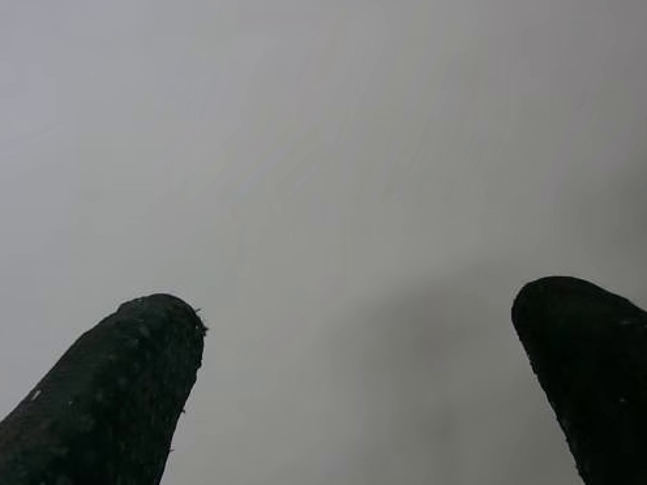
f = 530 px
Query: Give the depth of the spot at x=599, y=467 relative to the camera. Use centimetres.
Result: 7.4 centimetres
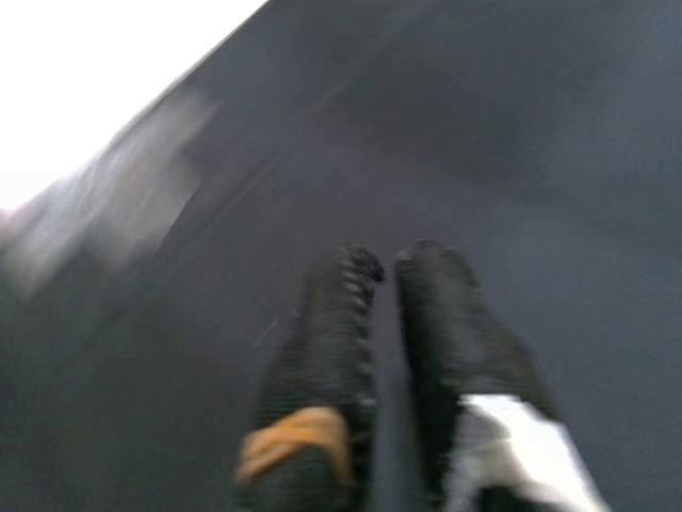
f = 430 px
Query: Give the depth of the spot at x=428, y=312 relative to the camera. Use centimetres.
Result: 6.7 centimetres
